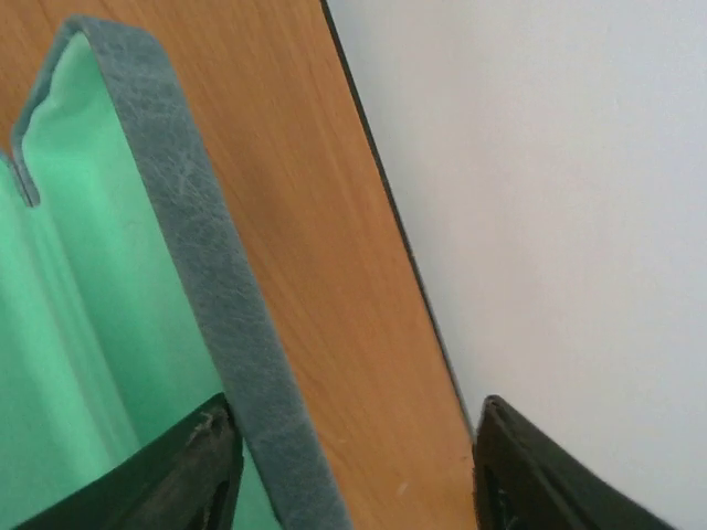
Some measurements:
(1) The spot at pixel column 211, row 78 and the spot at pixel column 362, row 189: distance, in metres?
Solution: 0.157 m.
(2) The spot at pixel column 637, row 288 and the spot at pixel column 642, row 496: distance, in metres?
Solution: 0.273 m.
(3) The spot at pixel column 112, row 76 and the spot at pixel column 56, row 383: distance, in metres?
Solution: 0.134 m.
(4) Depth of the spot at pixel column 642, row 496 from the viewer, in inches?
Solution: 18.8 in.
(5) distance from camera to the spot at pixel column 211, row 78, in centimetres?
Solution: 27.0 cm.
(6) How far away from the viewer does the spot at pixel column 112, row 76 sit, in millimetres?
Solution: 88 mm.
